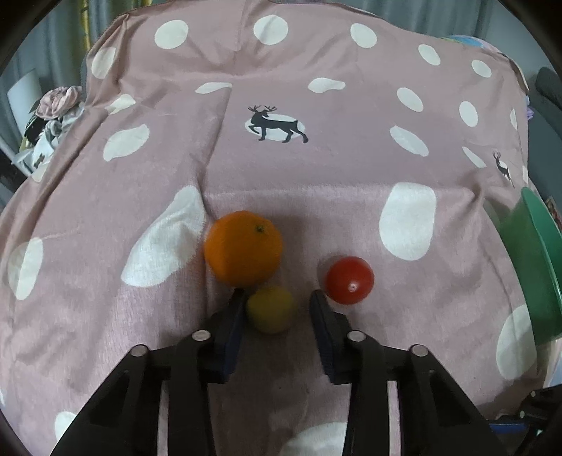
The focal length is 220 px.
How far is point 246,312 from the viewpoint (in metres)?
0.11

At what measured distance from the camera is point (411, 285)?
0.454 feet

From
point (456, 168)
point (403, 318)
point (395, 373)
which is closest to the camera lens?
point (395, 373)

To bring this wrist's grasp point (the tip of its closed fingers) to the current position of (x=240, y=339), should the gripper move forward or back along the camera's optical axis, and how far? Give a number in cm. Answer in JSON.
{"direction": "back", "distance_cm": 4.2}

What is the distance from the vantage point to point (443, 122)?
0.32 metres

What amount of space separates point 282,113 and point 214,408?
30.2 cm

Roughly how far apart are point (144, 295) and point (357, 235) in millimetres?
141

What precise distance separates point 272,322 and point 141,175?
0.18 m

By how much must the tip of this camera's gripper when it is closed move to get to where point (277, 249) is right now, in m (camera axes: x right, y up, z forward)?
(-0.001, 0.029, -0.019)

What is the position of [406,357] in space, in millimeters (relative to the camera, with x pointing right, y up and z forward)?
(48, -44, 62)

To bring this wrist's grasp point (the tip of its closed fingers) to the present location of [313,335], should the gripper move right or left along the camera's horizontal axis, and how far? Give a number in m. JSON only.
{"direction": "right", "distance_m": 0.021}

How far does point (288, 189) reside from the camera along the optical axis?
0.14 metres

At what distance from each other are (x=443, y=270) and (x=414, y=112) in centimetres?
35.7

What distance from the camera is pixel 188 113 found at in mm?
229

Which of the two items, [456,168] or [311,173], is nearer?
[311,173]

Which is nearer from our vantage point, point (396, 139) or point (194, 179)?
point (194, 179)

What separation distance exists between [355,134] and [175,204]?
0.735 feet

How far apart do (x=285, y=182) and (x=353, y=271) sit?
7.5cm

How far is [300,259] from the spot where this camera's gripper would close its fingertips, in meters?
0.03

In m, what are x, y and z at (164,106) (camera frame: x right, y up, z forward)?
(-0.169, 0.197, 0.243)

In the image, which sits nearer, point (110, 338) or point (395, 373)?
point (395, 373)

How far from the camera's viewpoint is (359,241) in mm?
150

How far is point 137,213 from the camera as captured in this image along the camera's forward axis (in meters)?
0.15

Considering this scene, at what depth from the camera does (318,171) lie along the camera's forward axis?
0.592ft

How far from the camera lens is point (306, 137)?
0.21 m

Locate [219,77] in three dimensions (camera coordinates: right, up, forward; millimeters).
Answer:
(-111, 303, 310)

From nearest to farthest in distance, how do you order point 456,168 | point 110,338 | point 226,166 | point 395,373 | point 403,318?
point 395,373, point 110,338, point 403,318, point 226,166, point 456,168
